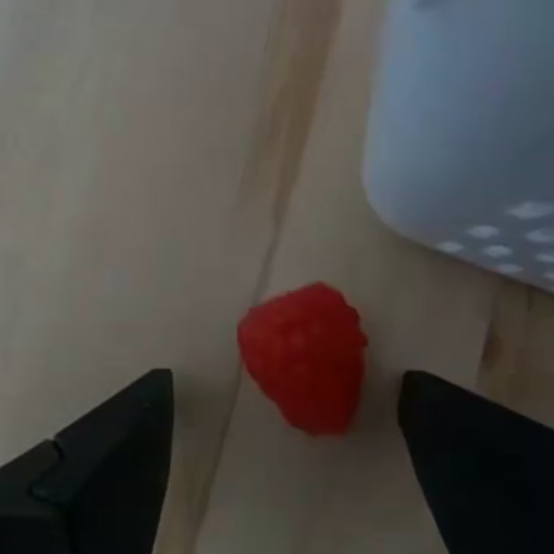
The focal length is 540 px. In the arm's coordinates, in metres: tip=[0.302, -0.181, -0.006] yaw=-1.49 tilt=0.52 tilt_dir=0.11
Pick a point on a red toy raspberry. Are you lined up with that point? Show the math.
Red toy raspberry: pixel (302, 356)
Spot straight below the gripper: (290, 400)
Error right in the image ≈ 0.002 m
Error up in the image ≈ 0.008 m
Image right, in the arm's axes = (cos(yaw), sin(yaw)) = (cos(-1.49), sin(-1.49)) = (0.081, -0.997)
Image up, in the arm's axes = (-sin(yaw), cos(yaw)) = (0.997, 0.081)
Move = error right × image right + error up × image up = 0.002 × (0.081, -0.997) + 0.008 × (0.997, 0.081) = (0.008, -0.001) m
Target = tip + move = (0.302, -0.181) + (0.008, -0.001) = (0.310, -0.182) m
Distance to move = √(0.008² + (-0.001)²) = 0.008 m
Lined up (within 0.02 m)? 0.008 < 0.02, so yes
